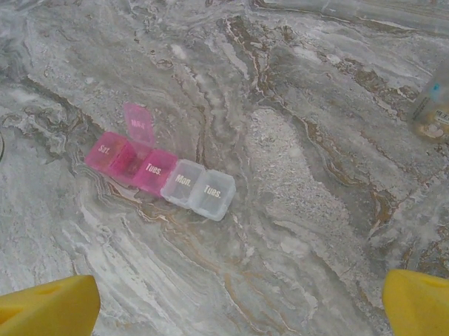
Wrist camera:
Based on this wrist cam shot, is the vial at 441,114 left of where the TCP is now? no
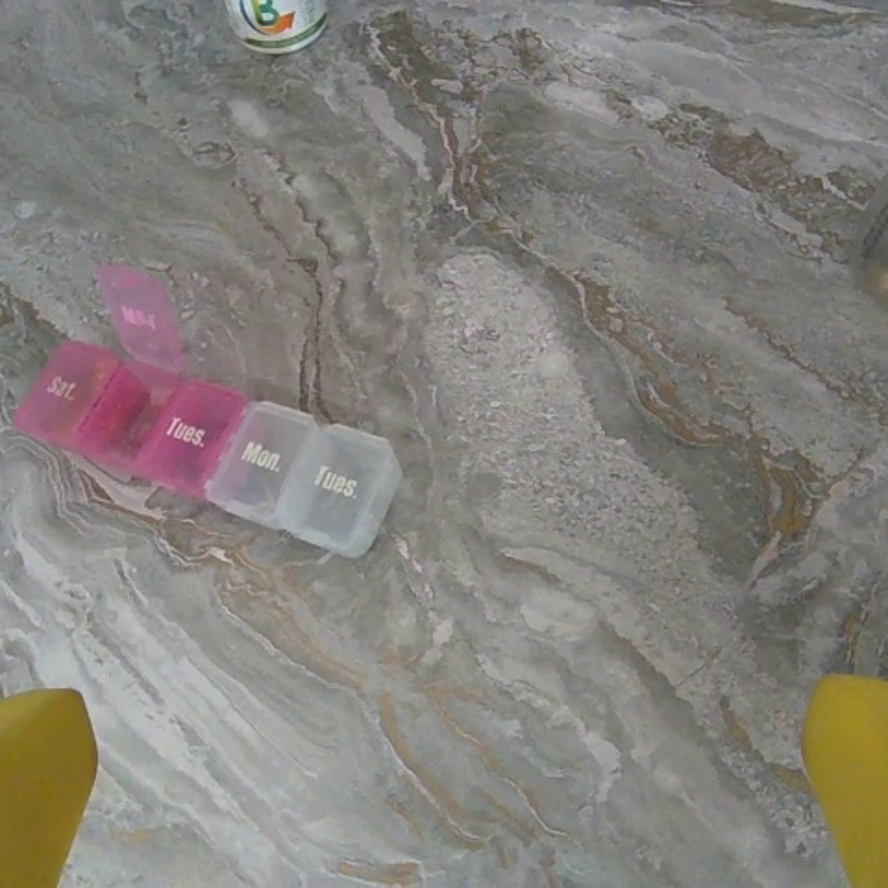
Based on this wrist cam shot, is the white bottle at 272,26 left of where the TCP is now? yes
